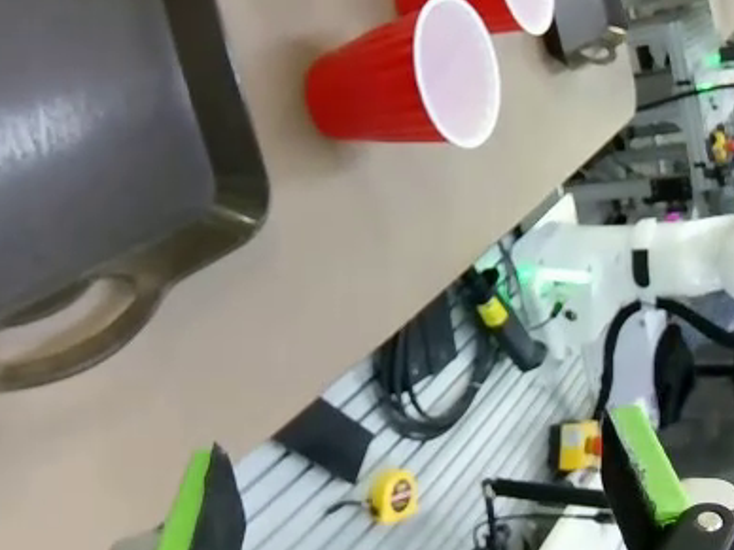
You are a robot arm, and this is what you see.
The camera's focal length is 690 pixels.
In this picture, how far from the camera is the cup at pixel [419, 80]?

391 mm.

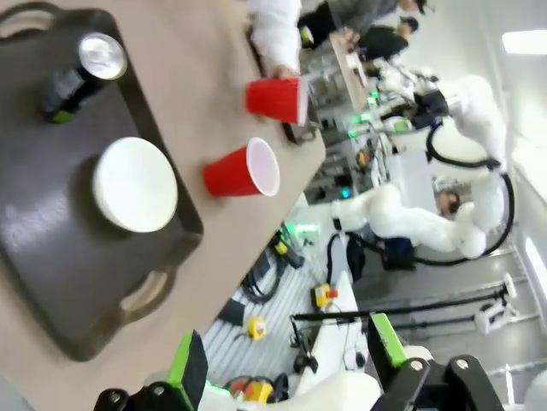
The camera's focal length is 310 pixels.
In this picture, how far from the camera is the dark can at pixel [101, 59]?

237 mm.

